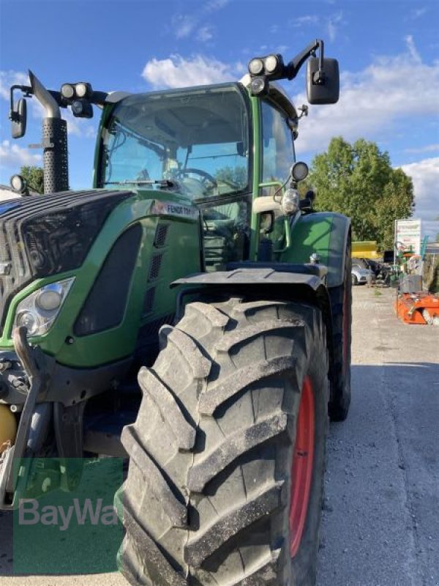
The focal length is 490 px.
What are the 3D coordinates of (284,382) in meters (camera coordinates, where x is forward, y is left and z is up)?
(1.73, -0.23, -0.31)

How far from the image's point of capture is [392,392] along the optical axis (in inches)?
205

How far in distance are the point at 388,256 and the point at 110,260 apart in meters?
15.5

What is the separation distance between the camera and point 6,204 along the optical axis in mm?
2359

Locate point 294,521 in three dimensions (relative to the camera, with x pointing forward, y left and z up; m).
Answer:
(2.14, -0.33, -0.99)

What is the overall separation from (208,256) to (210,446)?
183 cm

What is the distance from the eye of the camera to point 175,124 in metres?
3.41

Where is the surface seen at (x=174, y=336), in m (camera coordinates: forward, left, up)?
(1.86, 0.17, -0.16)

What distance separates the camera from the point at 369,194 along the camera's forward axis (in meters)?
31.7

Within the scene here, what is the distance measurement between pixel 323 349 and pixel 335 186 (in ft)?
102

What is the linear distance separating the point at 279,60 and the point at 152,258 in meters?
1.57

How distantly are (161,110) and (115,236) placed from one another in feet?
4.99

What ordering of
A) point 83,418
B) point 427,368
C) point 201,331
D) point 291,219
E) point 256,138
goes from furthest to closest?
point 427,368 → point 291,219 → point 256,138 → point 83,418 → point 201,331

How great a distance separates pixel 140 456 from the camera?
5.24ft

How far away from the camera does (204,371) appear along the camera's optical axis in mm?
1683

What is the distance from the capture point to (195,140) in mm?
3393

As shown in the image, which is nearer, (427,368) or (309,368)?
(309,368)

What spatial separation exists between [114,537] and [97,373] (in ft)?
3.35

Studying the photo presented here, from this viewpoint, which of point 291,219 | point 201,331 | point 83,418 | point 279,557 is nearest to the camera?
point 279,557

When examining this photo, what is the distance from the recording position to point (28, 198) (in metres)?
2.50

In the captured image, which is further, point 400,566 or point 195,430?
point 400,566

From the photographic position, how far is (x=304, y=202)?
452 cm

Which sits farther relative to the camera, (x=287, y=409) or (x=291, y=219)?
(x=291, y=219)
